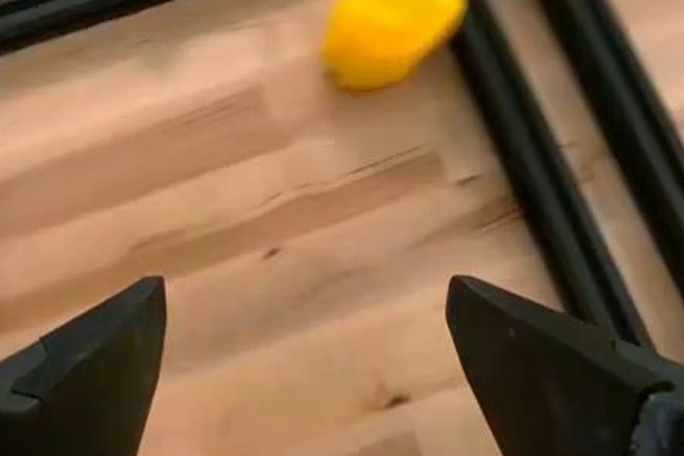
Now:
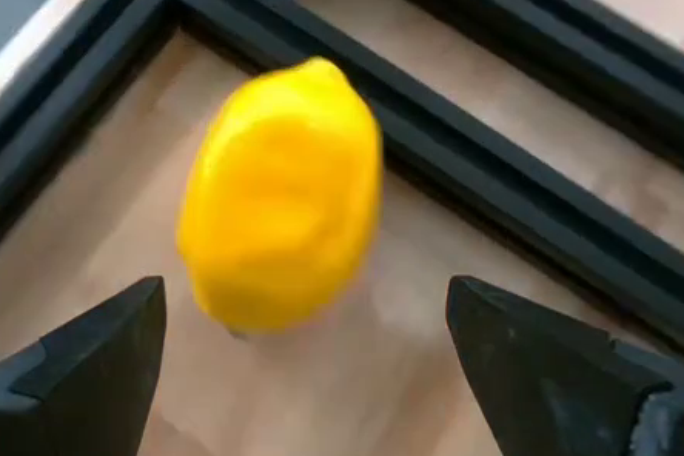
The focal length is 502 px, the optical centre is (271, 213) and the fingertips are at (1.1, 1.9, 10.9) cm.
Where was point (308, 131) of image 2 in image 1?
out of view
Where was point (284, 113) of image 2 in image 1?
out of view
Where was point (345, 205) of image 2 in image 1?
[420, 28]
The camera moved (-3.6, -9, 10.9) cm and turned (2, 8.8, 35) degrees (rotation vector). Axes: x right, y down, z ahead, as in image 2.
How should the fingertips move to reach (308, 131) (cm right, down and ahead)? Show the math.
Same point in image 1: out of view, so can't triangulate
Depth ~ 12.2 cm
Right of the camera = (x - centre x) * depth / focal length = (308 - 271) * 12.2 / 502 = 0.9 cm
Down from the camera = (y - centre y) * depth / focal length = (131 - 213) * 12.2 / 502 = -2.0 cm
Offset = (right, down, depth) - fingertips = (0.9, -2.0, 12.2) - (1.1, 1.9, 10.9) = (-0.2, -3.9, 1.3) cm
Between the fingers? no
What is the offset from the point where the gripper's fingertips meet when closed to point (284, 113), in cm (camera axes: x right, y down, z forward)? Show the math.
Same point in image 1: out of view, so can't triangulate
Depth ~ 12.2 cm
Right of the camera = (x - centre x) * depth / focal length = (284 - 271) * 12.2 / 502 = 0.3 cm
Down from the camera = (y - centre y) * depth / focal length = (113 - 213) * 12.2 / 502 = -2.4 cm
Offset = (right, down, depth) - fingertips = (0.3, -2.4, 12.2) - (1.1, 1.9, 10.9) = (-0.8, -4.3, 1.3) cm
Between the fingers? no
